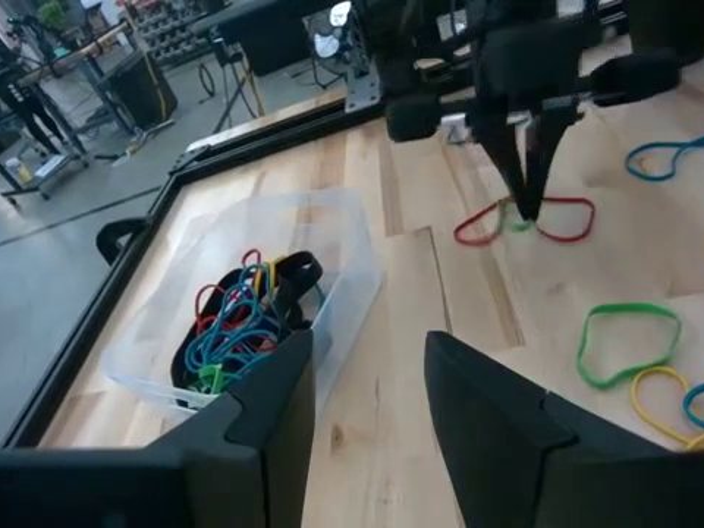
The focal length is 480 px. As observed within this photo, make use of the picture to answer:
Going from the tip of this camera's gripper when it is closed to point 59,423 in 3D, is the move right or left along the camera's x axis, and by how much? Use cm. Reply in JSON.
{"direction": "left", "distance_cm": 26.4}

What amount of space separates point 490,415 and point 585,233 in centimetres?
33.2

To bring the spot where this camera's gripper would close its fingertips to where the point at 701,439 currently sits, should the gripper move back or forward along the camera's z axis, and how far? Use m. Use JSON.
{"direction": "forward", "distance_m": 0.124}

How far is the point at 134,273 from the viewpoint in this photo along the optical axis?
569mm

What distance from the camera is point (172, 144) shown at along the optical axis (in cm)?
388.3

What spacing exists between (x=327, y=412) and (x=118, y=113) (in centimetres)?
458.6

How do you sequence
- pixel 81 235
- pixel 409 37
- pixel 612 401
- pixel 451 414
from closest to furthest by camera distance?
pixel 451 414 < pixel 612 401 < pixel 409 37 < pixel 81 235

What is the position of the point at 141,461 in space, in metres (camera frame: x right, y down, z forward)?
(-0.016, 0.015, 0.034)

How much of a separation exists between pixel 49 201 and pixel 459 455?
4.625 meters

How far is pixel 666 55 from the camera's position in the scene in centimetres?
30.3

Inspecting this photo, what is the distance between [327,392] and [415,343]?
0.232 ft

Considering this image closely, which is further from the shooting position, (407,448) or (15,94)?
(15,94)

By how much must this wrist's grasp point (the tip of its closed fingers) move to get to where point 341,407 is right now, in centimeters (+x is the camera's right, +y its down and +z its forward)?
(-1.2, 7.6, 21.0)

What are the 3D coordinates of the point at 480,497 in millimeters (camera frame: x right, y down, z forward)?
(21, 38, 78)

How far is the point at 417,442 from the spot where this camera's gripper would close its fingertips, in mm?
195

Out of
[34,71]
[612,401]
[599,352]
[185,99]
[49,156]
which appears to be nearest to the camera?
[612,401]

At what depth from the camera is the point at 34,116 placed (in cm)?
395.6

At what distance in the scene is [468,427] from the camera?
0.268ft

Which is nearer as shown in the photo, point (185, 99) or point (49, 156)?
point (49, 156)

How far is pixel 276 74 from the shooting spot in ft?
12.200

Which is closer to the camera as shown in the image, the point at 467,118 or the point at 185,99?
the point at 467,118

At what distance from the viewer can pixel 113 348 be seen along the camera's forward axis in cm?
46.3

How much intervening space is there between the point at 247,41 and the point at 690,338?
103.1 cm

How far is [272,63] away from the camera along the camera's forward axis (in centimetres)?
353.8

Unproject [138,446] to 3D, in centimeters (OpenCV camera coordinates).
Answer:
(-16.4, 14.0, 35.3)

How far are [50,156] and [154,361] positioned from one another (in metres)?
4.751

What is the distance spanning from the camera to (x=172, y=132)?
4.119 meters
